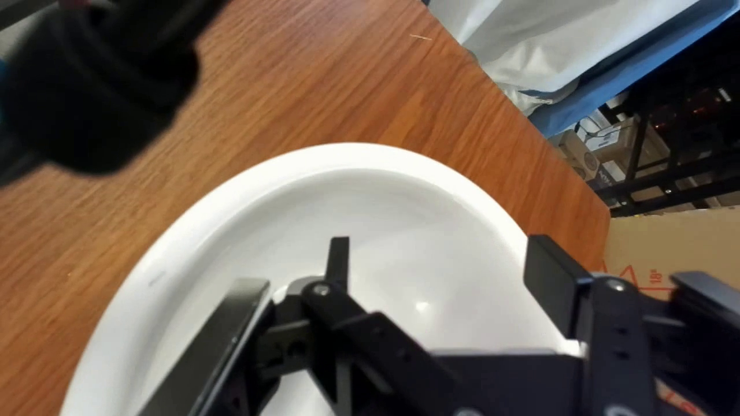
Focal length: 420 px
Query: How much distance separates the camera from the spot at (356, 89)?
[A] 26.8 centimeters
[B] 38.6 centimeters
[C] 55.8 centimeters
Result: [A]
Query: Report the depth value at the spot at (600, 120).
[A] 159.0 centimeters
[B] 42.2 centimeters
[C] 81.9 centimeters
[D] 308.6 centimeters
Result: [A]
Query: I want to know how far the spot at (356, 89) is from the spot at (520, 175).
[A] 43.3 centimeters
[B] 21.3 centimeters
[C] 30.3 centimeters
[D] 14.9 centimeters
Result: [D]
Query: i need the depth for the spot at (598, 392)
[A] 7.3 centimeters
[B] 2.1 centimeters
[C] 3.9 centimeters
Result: [A]
